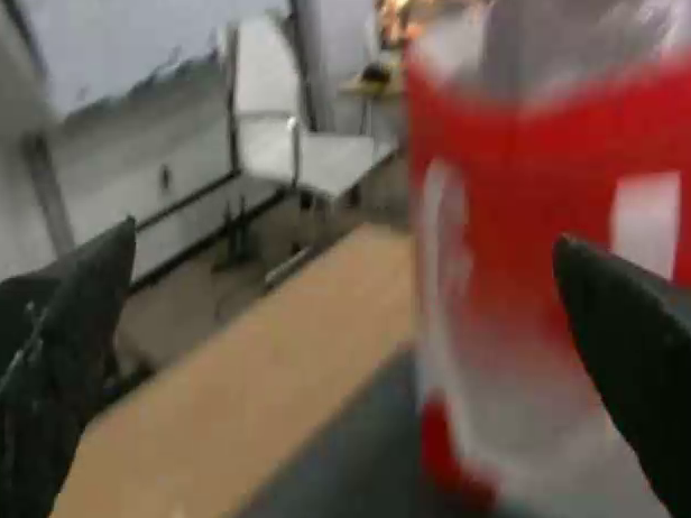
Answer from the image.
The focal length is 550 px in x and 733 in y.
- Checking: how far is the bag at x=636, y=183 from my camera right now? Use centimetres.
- Roughly 22.3 centimetres.
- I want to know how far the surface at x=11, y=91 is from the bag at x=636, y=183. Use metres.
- Around 1.529 metres.
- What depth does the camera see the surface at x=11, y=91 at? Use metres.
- Looks like 1.352 metres.
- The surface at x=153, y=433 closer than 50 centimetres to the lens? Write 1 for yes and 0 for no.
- 0
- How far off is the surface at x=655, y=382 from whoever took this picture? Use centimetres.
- Depth: 9.6 centimetres.
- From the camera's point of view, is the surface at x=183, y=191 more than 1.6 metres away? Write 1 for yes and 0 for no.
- 1
